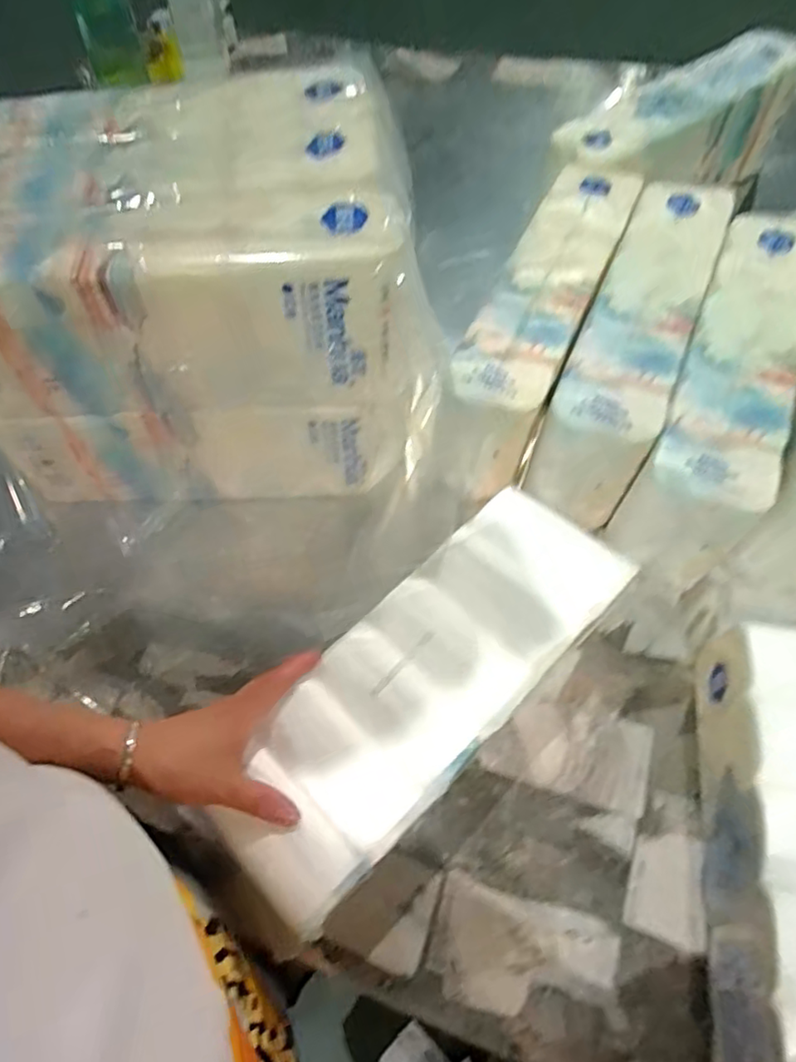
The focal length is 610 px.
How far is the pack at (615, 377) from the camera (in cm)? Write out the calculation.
Edges: (699, 186), (566, 517)
Real size: about 37.1 cm
Apparent size = sqrt((699 - 566)^2 + (517 - 186)^2) = 357 px
Distance = focal length * real size / apparent size = 610 * 37.1 / 357 = 63.4 cm
